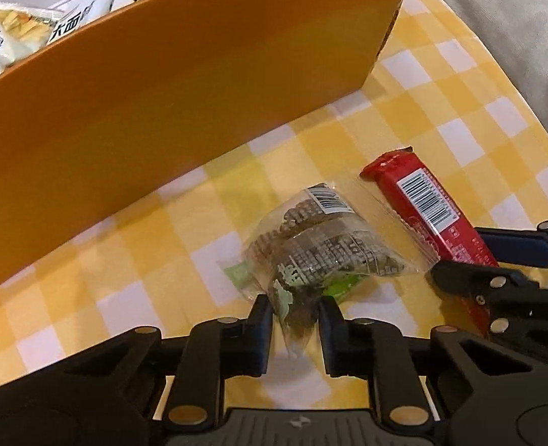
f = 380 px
Q1. Based on this photo, what's the distance between the spot at pixel [209, 123] and the spot at pixel [509, 412]?
(A) 25 cm (B) 37 cm (C) 16 cm
A1. C

Q2. What's the range from the camera to the spot at pixel [316, 100]?
(A) 36 cm (B) 21 cm (C) 61 cm
A2. B

Q3. what is distance of the spot at pixel [437, 243] to the camera
(A) 34 cm (B) 18 cm
A3. B

Q4. Between the spot at pixel [182, 86] and the spot at pixel [316, 100], what's the distance?
(A) 14 cm (B) 10 cm
A4. B

Q5. Tell me if the spot at pixel [509, 412] is nearer to the camera than 2.7 cm.
(A) Yes (B) No
A5. B

Q6. Tell me how far into the scene the spot at pixel [182, 86] sits, measured from the camera.
(A) 14 cm (B) 7 cm (C) 3 cm (D) 1 cm
A6. A

